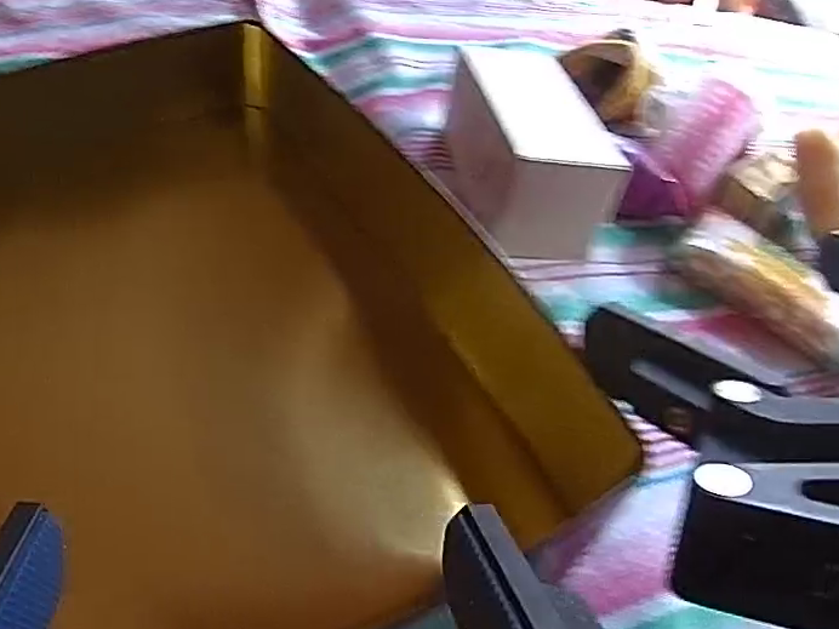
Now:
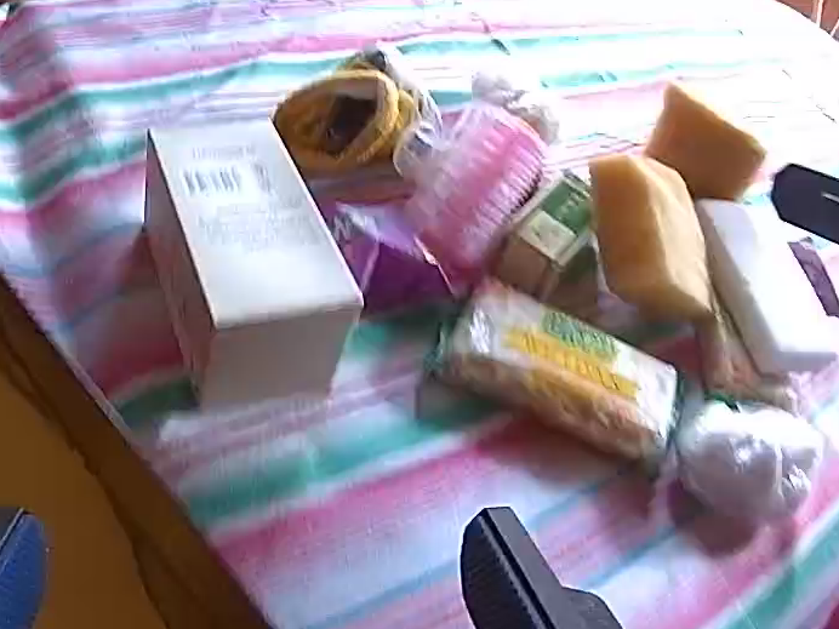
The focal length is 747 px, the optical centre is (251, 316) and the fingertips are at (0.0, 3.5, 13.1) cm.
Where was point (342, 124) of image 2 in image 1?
[598, 80]
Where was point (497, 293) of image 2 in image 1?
[719, 216]
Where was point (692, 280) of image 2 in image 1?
out of view
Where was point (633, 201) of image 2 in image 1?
[826, 162]
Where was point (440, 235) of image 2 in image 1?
[676, 166]
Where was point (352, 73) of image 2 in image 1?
[607, 41]
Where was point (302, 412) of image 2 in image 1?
[567, 270]
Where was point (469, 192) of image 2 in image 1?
[700, 133]
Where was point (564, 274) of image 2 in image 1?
[771, 220]
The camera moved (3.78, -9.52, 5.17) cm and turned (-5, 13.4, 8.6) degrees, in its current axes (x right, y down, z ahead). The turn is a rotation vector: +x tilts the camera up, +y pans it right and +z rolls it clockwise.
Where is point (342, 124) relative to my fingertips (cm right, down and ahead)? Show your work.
In image 1: (598, 80)
Lens distortion: too large to triangulate
Estimated depth ≈ 32.8 cm
Right of the camera ≈ 4.1 cm
Down from the camera ≈ -8.7 cm
Offset = (right, down, depth) - fingertips = (4.1, -8.7, 32.8) - (0.0, 3.5, 13.1) = (4.1, -12.2, 19.7) cm
Between the fingers? no
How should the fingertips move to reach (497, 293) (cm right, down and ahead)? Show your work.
In image 1: (719, 216)
Lens distortion: too large to triangulate
Estimated depth ≈ 28.9 cm
Right of the camera ≈ 9.9 cm
Down from the camera ≈ -0.9 cm
Offset = (right, down, depth) - fingertips = (9.9, -0.9, 28.9) - (0.0, 3.5, 13.1) = (9.9, -4.4, 15.8) cm
Between the fingers? no
